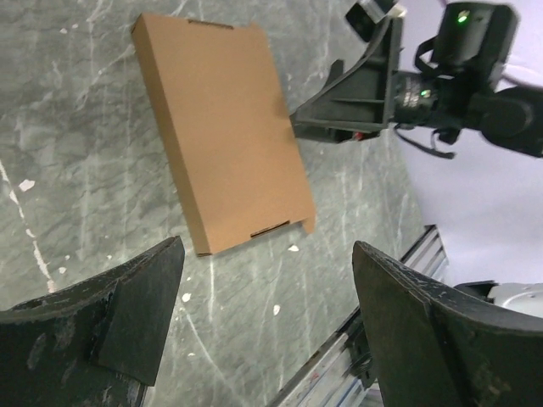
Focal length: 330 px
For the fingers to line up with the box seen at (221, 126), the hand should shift 47 mm left.
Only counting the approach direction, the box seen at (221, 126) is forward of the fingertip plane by 161 mm.
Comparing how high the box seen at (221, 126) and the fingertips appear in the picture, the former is higher.
